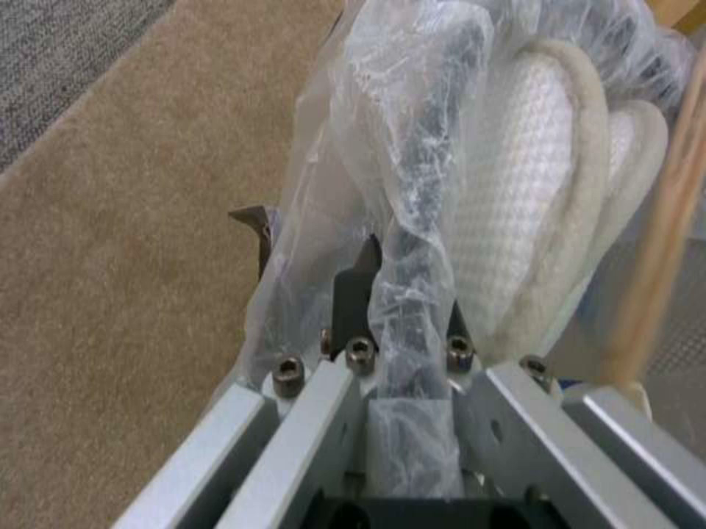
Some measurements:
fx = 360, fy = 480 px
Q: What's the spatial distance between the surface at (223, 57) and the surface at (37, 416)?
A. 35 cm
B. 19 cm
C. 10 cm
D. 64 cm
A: A
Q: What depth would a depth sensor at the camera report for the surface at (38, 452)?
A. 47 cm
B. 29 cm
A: B
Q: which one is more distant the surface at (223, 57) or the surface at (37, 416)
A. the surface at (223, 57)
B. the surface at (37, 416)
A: A
